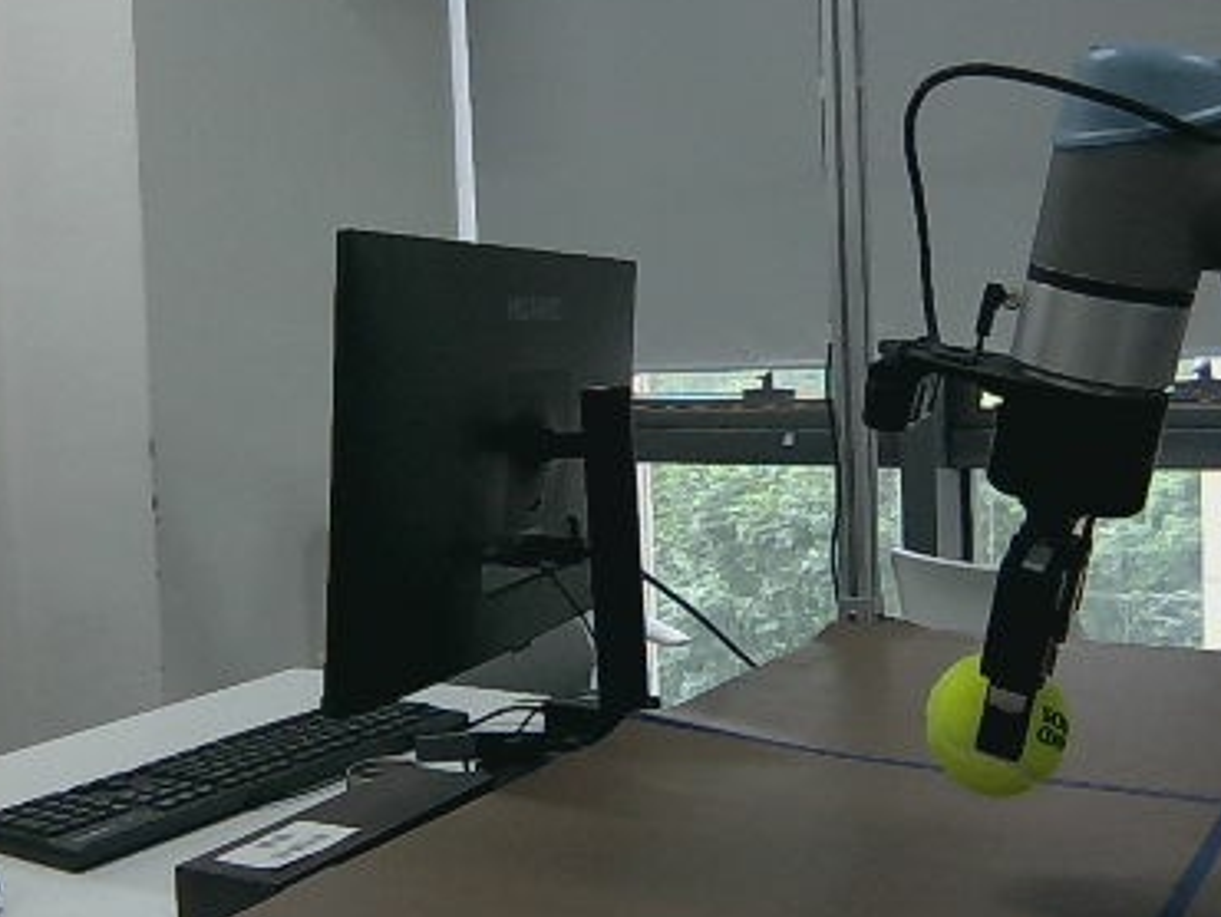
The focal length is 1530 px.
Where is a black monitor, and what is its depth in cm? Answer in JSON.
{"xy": [483, 357], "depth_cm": 113.9}
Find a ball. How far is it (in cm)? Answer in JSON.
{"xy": [958, 694], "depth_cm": 72.8}
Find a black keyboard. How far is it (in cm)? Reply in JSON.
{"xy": [87, 826], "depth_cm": 115.1}
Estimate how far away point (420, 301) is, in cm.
104.9
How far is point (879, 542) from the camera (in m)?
1.413
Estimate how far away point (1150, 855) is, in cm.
78.1
